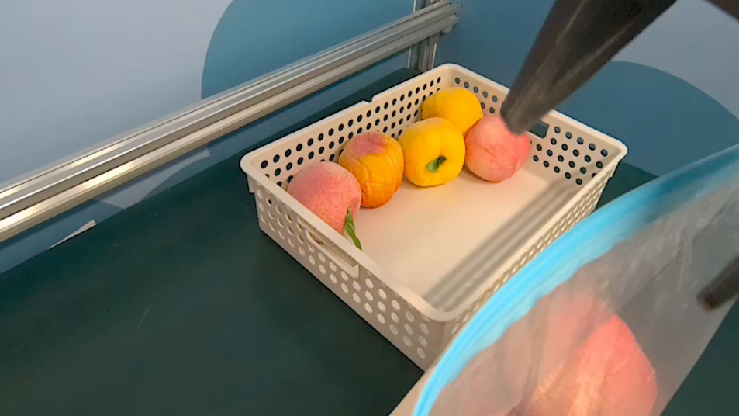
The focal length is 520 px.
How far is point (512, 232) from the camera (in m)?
0.54
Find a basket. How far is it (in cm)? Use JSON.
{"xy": [448, 240], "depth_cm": 52.5}
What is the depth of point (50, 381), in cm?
37.8
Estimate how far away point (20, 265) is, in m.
0.45
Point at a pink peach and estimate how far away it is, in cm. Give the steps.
Position in the image: (329, 192)
Edge pixels: (301, 169), (356, 212)
Size in pixels = sqrt((356 - 301)^2 + (212 - 169)^2) = 70 px
Actual size ≈ 6.4 cm
Depth = focal length * actual size / size in pixels = 520 * 6.4 / 70 = 47.5 cm
